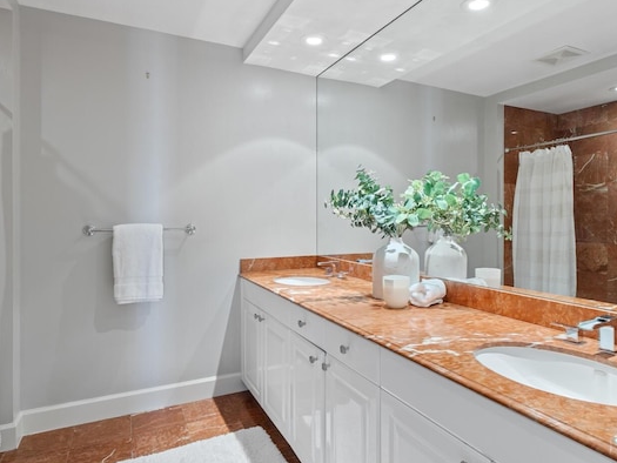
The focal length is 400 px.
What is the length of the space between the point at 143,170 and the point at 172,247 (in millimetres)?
513

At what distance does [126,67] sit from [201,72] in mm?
453

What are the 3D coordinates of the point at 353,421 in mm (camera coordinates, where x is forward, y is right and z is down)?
(1374, 155, 653)

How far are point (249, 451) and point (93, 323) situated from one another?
1.21 m

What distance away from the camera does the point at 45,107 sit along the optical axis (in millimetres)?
2301

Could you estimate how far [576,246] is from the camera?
1.32m

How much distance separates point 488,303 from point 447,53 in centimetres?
123

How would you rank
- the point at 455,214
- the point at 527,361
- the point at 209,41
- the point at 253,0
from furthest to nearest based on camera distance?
the point at 209,41 > the point at 253,0 > the point at 455,214 > the point at 527,361

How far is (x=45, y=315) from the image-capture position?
234 cm

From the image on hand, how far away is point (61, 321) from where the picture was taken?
2.37 meters

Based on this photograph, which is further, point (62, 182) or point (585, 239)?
point (62, 182)

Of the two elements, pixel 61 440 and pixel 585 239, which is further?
pixel 61 440

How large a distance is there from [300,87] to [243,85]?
1.40 feet

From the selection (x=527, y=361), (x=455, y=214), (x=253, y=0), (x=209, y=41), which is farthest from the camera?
(x=209, y=41)

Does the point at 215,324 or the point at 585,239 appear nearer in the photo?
the point at 585,239

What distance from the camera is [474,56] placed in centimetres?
179

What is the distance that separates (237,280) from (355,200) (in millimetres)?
1157

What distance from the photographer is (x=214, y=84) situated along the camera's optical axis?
269 cm

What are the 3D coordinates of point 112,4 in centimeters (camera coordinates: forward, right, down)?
(222, -109, -127)

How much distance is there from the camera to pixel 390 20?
2.09 metres

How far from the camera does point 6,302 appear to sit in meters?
2.15

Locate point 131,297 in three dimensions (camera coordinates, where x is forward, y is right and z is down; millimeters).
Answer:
(2420, -1064, 398)

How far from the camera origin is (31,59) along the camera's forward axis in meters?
2.26
